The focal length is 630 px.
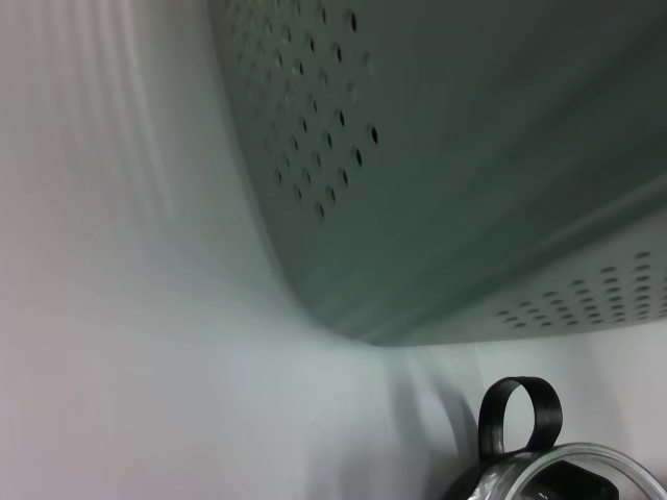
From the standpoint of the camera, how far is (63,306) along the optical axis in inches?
7.81

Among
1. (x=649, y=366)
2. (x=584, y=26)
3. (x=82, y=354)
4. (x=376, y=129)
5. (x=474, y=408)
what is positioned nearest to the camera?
(x=584, y=26)

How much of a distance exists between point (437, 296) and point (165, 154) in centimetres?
11.9

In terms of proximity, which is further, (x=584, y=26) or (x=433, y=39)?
(x=433, y=39)

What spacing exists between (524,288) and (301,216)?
6.8cm

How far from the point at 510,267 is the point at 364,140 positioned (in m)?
0.042

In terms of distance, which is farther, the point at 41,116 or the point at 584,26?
the point at 41,116

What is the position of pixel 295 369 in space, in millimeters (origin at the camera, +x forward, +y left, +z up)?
(217, 11, -39)

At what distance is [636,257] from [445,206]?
43mm

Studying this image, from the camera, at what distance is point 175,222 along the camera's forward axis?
0.220m

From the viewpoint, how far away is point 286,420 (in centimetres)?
21.0

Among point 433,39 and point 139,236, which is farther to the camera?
point 139,236

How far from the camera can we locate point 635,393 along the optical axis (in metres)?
0.261

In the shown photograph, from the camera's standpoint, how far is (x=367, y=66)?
0.432 ft

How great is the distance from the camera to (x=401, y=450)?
8.64 inches

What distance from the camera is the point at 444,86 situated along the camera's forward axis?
112 millimetres

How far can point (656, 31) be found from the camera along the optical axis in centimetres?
7.9

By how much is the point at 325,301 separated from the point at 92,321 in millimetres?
73

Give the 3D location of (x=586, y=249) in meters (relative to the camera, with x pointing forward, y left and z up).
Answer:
(0.124, -0.050, 0.001)

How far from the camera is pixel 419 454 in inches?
8.69

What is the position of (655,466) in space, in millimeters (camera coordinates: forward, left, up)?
(252, -129, -84)

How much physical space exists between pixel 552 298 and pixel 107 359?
13.2cm

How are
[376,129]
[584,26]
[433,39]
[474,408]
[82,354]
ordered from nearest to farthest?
[584,26] < [433,39] < [376,129] < [82,354] < [474,408]
